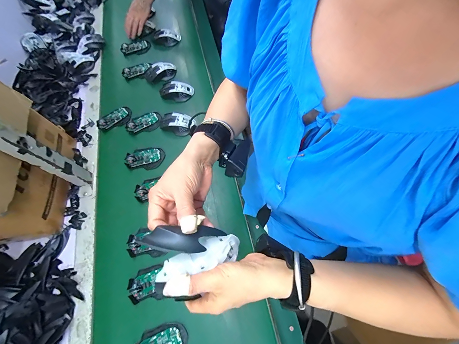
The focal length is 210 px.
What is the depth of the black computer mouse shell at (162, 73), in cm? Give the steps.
Edge pixels: (143, 75), (176, 68)
Actual size ≈ 12.1 cm
Size in the image = √((176 − 143)² + (75 − 68)²) = 34 px
Distance from the camera = focal length × actual size / size in the image = 210 × 12.1 / 34 = 74.7 cm
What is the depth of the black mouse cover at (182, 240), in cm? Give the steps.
Edge pixels: (144, 236), (226, 235)
Actual size ≈ 9.7 cm
Size in the image = √((226 − 144)² + (236 − 235)²) = 82 px
Distance from the camera = focal length × actual size / size in the image = 210 × 9.7 / 82 = 24.8 cm
